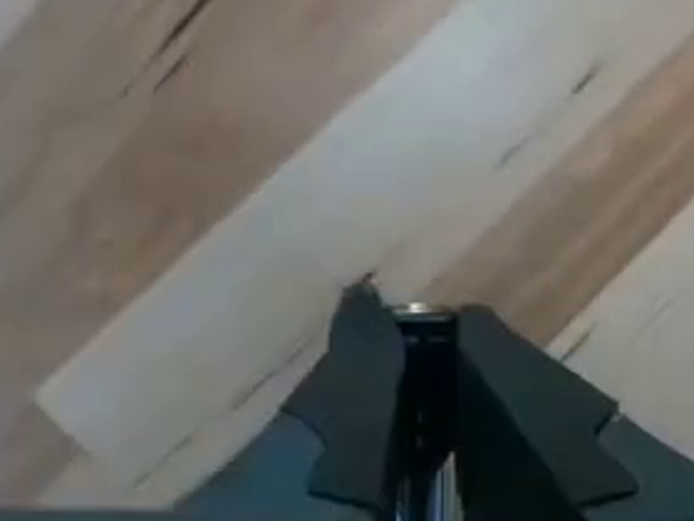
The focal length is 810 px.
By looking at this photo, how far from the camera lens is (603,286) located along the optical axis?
9.9cm

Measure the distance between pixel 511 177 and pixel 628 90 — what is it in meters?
0.018

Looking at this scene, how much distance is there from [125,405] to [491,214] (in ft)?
0.159

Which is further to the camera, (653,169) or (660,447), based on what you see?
(653,169)

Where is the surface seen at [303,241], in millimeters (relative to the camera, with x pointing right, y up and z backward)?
(-5, 2, -94)

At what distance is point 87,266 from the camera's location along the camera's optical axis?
92 millimetres

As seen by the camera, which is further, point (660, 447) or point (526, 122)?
point (526, 122)

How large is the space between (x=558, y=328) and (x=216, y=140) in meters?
0.047

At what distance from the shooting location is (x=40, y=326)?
0.302 feet

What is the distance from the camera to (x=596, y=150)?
0.319 ft

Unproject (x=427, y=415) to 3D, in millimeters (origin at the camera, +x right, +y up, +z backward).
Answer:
(10, -18, -97)

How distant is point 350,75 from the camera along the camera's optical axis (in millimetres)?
93

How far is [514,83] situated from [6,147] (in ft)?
0.194

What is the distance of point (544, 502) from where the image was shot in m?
0.066

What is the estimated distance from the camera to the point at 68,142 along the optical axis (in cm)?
9.0

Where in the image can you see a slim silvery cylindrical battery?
[420, 487]

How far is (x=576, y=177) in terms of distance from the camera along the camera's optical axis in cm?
9.7
